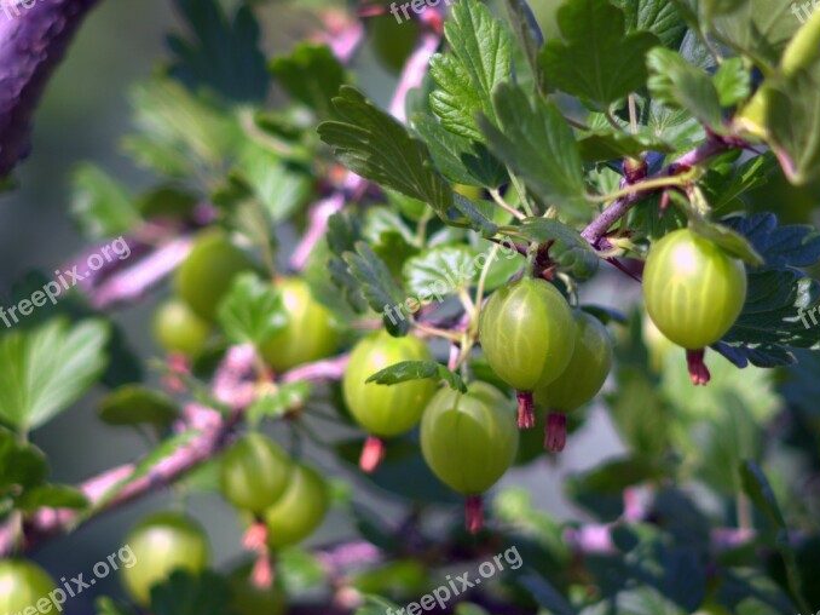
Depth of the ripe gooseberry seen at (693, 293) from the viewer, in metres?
About 0.22 metres from the camera.

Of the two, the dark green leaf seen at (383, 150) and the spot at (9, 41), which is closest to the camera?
the dark green leaf seen at (383, 150)

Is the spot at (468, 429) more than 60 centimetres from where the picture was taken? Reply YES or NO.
NO

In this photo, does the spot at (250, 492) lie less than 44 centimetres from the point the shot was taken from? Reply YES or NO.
YES

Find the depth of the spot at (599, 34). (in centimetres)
I'd estimate 23 centimetres.

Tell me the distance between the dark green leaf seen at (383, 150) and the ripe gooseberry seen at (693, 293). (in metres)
0.06 metres

